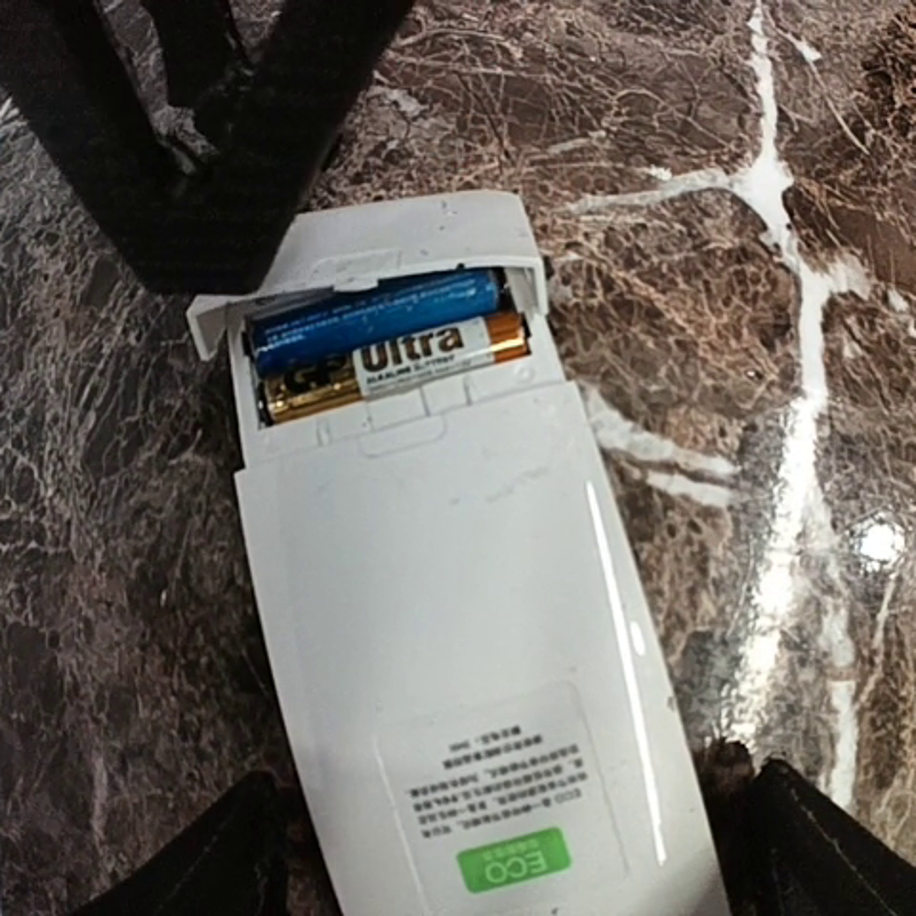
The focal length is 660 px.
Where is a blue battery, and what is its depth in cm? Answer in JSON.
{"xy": [342, 323], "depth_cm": 10.0}
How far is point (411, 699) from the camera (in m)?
0.084
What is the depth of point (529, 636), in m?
0.086
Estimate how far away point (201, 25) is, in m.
0.077
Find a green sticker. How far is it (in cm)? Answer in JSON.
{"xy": [529, 857], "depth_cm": 7.8}
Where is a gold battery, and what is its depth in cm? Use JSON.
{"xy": [300, 392], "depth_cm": 9.9}
